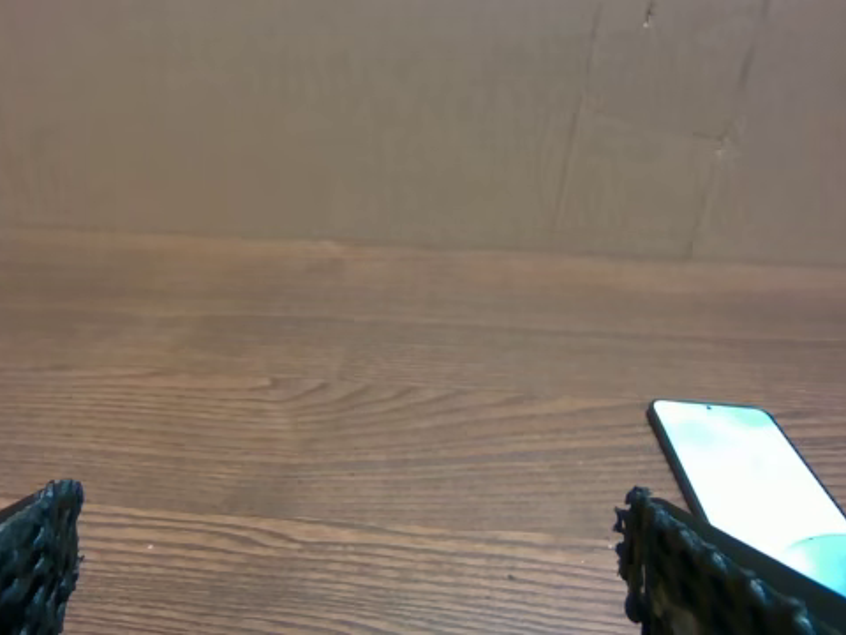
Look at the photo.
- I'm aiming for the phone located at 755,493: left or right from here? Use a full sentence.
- Compared with the jaws, the phone located at 755,493 is off to the right.
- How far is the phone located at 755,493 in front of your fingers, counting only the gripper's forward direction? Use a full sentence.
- The along-axis distance from the fingertips to the phone located at 755,493 works out to 16.8 cm.
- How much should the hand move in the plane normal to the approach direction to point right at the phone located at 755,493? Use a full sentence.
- The alignment correction needed for the phone located at 755,493 in the gripper's own frame is 22.0 cm to the right and 15.1 cm down.
